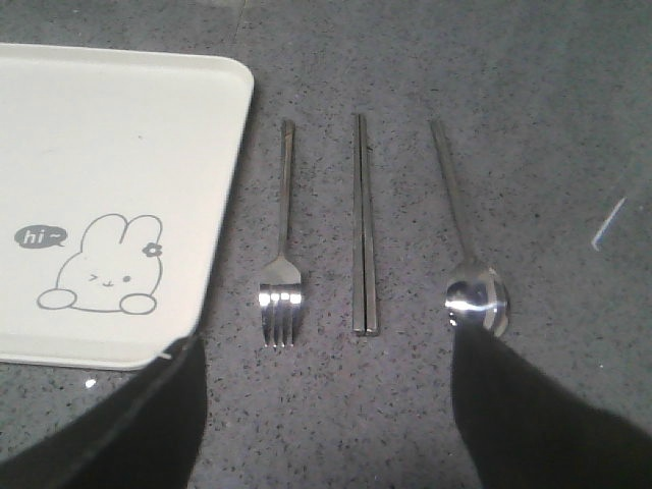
How far away is the fork from the hand's fingertips?
A) 0.09 m B) 0.18 m C) 0.36 m D) 0.04 m
-> B
Give the along-axis distance from the fingertip plane to the spoon.
A) 0.17 m B) 0.37 m C) 0.81 m
-> A
How far left or right should I steer the arm to line up with the spoon?
A) right: 0.09 m B) left: 0.09 m
-> A
